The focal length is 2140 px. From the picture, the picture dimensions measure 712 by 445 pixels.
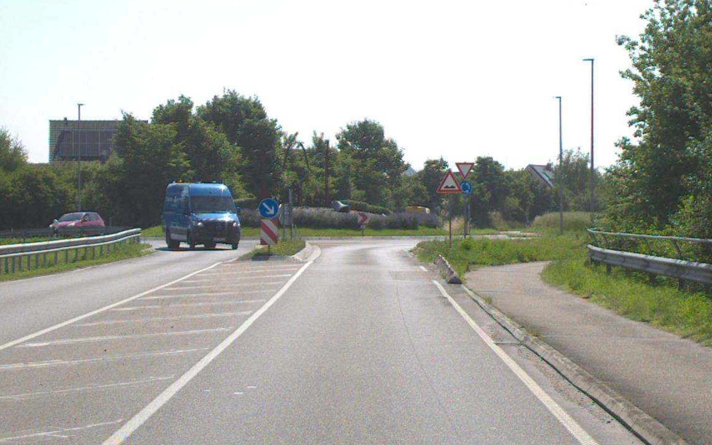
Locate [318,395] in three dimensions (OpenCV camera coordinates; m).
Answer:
(-0.32, 1.46, 18.15)

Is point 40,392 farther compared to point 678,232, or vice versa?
point 678,232

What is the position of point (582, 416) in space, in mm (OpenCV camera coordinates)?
(1755, 1492, 16542)

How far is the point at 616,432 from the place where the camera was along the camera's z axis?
15.4 metres

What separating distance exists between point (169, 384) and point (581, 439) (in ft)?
18.4

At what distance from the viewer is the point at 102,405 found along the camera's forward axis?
1706 cm

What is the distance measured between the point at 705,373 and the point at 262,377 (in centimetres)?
414

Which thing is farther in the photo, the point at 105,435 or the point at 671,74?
the point at 671,74

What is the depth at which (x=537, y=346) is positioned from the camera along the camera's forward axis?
82.9 feet

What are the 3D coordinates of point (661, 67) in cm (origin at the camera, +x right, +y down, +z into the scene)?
(719, -362, 5043)

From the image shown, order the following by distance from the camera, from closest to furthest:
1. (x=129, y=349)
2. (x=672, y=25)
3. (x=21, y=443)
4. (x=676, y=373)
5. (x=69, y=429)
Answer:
1. (x=21, y=443)
2. (x=69, y=429)
3. (x=676, y=373)
4. (x=129, y=349)
5. (x=672, y=25)

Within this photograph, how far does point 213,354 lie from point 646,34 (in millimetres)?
30993

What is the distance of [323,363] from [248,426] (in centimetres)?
672

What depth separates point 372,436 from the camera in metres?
14.9

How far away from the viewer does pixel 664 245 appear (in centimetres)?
4205

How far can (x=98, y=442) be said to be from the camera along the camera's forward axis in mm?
14410

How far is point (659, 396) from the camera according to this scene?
56.7ft

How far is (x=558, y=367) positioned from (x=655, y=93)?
26833mm

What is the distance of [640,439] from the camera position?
1477 centimetres

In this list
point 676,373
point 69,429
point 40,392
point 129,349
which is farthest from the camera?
point 129,349

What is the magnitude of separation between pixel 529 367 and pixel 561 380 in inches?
69.9

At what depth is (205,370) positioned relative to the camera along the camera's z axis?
21.1 m
